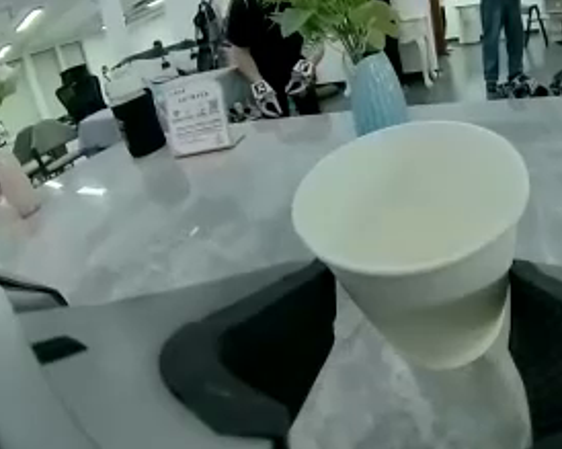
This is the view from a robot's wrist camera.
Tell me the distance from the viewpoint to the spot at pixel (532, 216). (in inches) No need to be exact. 7 inches
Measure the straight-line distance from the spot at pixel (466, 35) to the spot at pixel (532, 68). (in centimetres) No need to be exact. 185 centimetres
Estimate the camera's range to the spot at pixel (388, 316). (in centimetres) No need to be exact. 9 centimetres
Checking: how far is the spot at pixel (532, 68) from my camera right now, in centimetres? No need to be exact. 225 centimetres
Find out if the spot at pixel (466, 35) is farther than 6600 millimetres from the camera no
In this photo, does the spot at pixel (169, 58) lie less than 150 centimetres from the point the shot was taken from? no
